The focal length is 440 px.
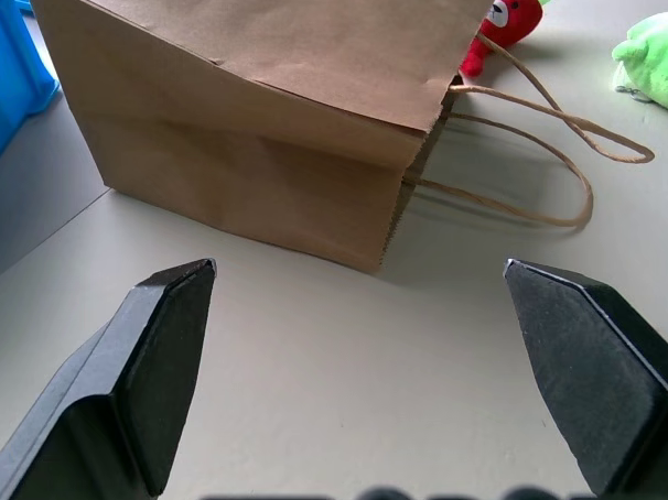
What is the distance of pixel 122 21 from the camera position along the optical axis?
0.163 m

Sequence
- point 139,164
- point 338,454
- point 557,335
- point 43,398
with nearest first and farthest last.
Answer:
point 43,398 → point 557,335 → point 338,454 → point 139,164

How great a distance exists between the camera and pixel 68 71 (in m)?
0.187

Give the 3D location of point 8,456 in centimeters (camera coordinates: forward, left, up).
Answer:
(5.3, 4.1, -2.6)

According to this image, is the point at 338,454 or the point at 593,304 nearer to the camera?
the point at 593,304

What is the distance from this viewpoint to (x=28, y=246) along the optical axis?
0.692ft

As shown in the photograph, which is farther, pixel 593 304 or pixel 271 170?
pixel 271 170

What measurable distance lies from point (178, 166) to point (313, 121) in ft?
0.260

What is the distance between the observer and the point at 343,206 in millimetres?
190

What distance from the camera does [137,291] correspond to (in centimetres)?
7.7

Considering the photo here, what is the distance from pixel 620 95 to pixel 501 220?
190mm

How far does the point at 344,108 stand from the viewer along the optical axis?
6.30 inches

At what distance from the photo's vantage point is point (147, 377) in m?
0.066

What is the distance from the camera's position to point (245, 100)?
16.8 centimetres

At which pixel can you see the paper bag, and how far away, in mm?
(250,131), 178 mm

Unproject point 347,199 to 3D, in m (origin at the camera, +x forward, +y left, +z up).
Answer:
(0.187, -0.006, 0.022)

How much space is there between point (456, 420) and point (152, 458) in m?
0.122

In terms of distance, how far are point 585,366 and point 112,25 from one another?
0.191 metres
